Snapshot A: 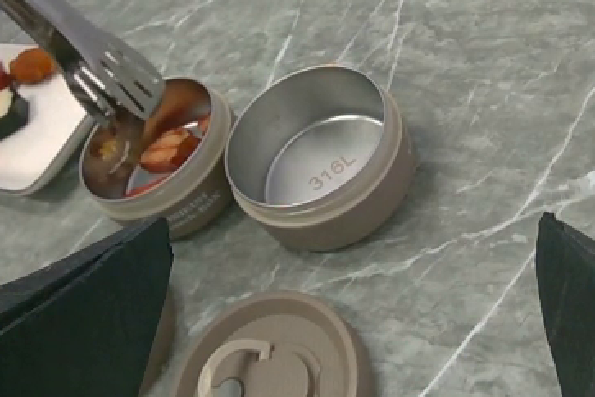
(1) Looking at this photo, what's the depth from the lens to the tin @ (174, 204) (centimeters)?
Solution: Roughly 42.0cm.
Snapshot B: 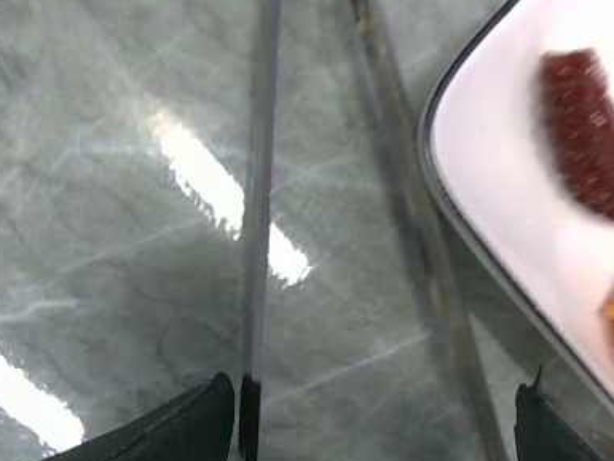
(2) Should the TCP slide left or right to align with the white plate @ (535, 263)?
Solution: Right.
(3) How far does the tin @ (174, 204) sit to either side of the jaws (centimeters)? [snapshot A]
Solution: Left: 12.4cm.
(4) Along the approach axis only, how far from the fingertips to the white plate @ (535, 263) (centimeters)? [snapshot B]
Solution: Roughly 3.3cm.
